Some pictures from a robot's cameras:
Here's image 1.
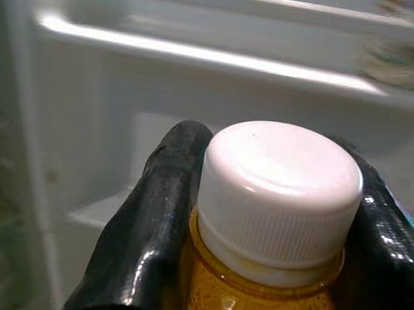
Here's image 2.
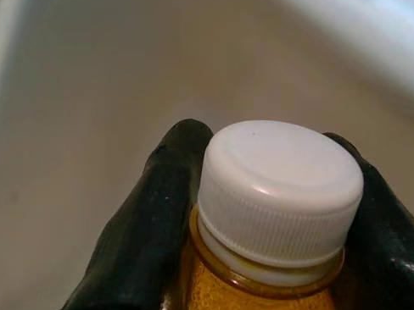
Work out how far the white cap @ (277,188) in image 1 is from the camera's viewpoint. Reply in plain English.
The z-distance from the camera to the white cap @ (277,188) in image 1 is 5.5 cm.

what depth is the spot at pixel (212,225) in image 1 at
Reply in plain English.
Measured from the camera, the spot at pixel (212,225) in image 1 is 6.1 cm away.

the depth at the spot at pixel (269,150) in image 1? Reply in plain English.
The spot at pixel (269,150) in image 1 has a depth from the camera of 6.4 cm.

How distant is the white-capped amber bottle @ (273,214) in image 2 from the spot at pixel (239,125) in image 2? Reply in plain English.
The spot at pixel (239,125) in image 2 and the white-capped amber bottle @ (273,214) in image 2 sit about 2.3 cm from each other.

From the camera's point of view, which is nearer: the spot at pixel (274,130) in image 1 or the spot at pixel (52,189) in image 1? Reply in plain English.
Comparing how far the spot at pixel (274,130) in image 1 and the spot at pixel (52,189) in image 1 are from the camera, the nearer is the spot at pixel (274,130) in image 1.

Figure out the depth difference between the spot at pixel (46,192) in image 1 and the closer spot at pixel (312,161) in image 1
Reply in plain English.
The spot at pixel (46,192) in image 1 is more remote from the camera than the spot at pixel (312,161) in image 1 by 31.0 cm.

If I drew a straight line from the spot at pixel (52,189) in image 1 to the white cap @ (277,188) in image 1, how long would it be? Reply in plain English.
Going straight from the spot at pixel (52,189) in image 1 to the white cap @ (277,188) in image 1 covers 37.0 cm.

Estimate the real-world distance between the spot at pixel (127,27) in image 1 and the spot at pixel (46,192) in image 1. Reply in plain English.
Straight-line distance, the spot at pixel (127,27) in image 1 to the spot at pixel (46,192) in image 1: 19.2 cm.

